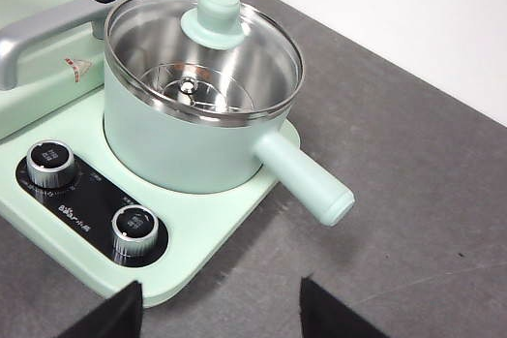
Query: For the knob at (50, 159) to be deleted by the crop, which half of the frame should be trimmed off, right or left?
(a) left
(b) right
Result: a
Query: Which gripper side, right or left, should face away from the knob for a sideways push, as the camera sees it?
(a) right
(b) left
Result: a
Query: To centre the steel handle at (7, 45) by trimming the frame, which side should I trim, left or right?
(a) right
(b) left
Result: a
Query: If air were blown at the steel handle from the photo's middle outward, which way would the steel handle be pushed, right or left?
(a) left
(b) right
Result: a
